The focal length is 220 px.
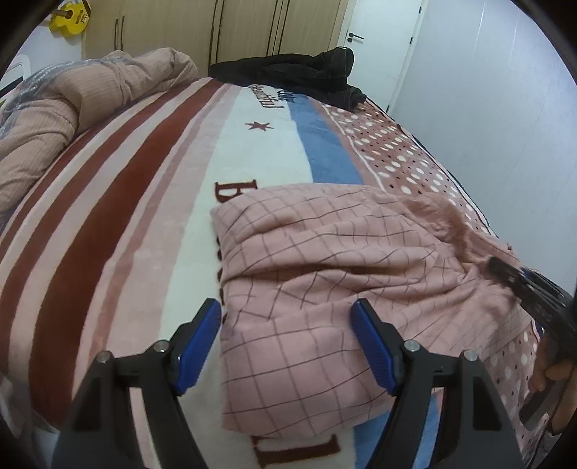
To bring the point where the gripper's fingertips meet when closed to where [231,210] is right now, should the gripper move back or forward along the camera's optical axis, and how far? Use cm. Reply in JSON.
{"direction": "forward", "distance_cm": 4.3}

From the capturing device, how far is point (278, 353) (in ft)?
0.318

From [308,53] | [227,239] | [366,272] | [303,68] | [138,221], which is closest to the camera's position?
[366,272]

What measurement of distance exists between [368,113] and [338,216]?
0.614m

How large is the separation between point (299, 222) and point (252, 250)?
0.040 meters

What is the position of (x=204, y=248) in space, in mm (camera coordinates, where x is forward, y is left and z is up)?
(190, 74, -5)

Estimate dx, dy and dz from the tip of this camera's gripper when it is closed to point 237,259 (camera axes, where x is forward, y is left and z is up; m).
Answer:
(0.009, 0.032, 0.024)

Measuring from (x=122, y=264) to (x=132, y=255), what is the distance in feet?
0.048

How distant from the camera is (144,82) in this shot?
449 millimetres

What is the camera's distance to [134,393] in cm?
9.8

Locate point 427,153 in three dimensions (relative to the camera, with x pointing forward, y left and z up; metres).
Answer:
(0.483, -0.388, 0.247)

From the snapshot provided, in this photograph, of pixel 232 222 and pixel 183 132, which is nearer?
pixel 232 222

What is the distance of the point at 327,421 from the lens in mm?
83

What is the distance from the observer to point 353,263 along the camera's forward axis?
0.450 ft

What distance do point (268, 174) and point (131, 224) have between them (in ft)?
0.581

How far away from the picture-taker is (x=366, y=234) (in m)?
0.157

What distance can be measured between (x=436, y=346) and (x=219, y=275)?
176 mm

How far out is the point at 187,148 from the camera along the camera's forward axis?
299mm

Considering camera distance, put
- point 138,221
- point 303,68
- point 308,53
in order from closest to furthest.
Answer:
point 138,221 → point 303,68 → point 308,53

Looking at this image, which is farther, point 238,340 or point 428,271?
point 428,271

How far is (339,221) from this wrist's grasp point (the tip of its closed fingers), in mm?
71

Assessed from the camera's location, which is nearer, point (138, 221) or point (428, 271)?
point (428, 271)

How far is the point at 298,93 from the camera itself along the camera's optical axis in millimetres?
593

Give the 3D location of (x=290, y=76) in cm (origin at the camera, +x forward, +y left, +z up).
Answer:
(57.7, -1.1, 54.8)

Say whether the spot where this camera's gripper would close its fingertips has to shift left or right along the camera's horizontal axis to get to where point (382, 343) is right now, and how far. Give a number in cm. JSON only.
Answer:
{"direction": "right", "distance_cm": 3.8}

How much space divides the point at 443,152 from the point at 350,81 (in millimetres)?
1232

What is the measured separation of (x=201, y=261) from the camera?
0.594 feet
